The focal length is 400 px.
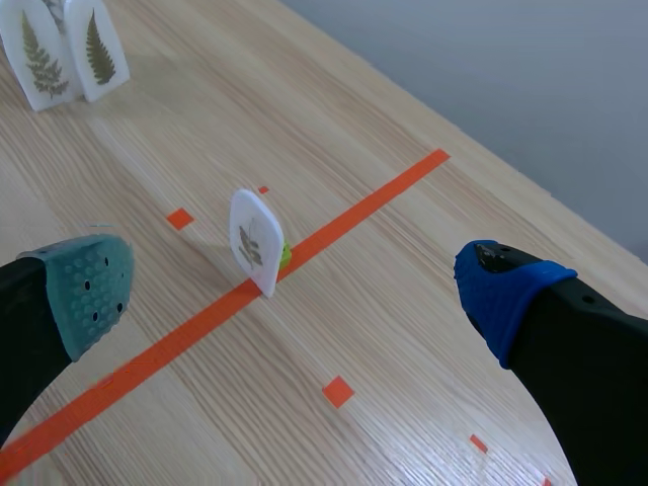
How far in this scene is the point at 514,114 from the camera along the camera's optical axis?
1.004 m

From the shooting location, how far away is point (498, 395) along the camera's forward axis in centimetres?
34.8

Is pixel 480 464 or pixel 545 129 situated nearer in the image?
pixel 480 464

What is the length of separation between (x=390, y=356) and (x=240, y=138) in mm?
293

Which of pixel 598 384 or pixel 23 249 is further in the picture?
pixel 23 249

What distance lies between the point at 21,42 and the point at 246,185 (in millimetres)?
246

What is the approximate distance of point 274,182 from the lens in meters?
0.432

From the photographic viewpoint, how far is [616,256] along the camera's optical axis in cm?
47.7

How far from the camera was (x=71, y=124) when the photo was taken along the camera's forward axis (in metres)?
0.420

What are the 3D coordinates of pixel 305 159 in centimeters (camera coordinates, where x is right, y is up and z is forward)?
(-2.9, 9.5, 46.2)

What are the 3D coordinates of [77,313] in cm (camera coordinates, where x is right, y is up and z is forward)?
(-5.9, -1.7, 9.1)

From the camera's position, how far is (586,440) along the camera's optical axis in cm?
7.3

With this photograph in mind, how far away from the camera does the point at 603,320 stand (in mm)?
68

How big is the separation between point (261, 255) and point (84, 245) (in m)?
0.224

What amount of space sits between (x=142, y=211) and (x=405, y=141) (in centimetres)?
32.7

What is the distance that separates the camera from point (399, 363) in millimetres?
346

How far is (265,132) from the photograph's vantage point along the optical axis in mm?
474

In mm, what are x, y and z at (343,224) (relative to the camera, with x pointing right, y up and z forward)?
(14, 18, 419)

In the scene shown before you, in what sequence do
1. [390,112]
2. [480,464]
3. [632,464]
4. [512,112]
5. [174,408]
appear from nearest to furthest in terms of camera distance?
1. [632,464]
2. [174,408]
3. [480,464]
4. [390,112]
5. [512,112]

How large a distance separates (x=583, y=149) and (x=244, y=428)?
3.543 feet

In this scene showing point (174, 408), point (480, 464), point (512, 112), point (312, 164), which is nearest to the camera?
point (174, 408)

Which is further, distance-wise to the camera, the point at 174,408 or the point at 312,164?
the point at 312,164

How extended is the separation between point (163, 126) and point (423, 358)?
371mm
